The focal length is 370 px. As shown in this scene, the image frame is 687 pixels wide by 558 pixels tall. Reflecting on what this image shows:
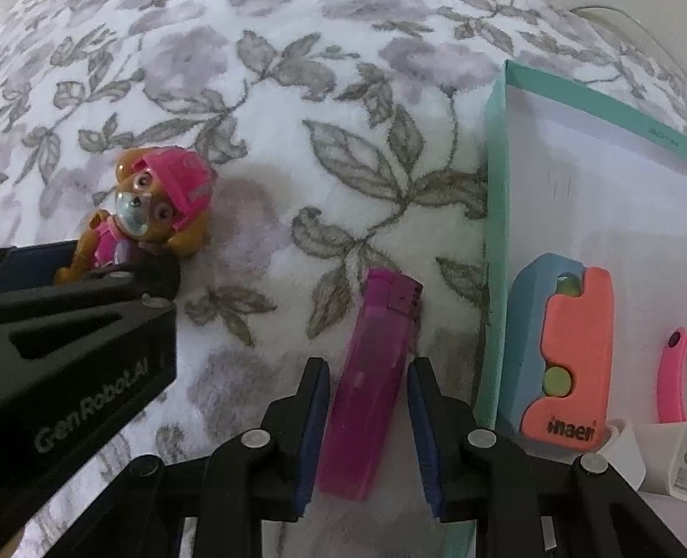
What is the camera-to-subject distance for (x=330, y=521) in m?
0.111

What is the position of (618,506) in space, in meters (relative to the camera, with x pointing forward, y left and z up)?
(0.048, -0.053, -0.046)

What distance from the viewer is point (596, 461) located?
0.062 meters

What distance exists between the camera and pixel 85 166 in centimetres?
16.3

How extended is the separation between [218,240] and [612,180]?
197 mm

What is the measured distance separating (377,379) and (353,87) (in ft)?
0.470

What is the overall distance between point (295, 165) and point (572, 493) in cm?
15.5

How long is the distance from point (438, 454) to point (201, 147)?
0.534 feet

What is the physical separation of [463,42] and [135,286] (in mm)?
225

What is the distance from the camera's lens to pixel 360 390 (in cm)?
11.7

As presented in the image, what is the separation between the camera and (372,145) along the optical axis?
163 millimetres

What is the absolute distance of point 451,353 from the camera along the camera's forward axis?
0.132m

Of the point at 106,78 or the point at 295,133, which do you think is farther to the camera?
the point at 106,78

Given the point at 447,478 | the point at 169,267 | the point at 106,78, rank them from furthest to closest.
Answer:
the point at 106,78, the point at 169,267, the point at 447,478

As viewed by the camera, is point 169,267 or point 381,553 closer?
point 381,553

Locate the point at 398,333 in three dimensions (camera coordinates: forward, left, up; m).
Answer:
(0.124, -0.018, -0.018)

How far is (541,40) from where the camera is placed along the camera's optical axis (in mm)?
201

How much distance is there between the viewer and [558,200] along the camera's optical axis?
15.1cm

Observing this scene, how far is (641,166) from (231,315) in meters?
0.231

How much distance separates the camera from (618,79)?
0.192 meters

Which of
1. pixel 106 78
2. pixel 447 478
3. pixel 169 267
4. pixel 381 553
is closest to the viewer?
pixel 447 478

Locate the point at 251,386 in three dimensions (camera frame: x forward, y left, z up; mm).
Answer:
(128, 33, -39)

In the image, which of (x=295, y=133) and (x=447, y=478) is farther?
(x=295, y=133)
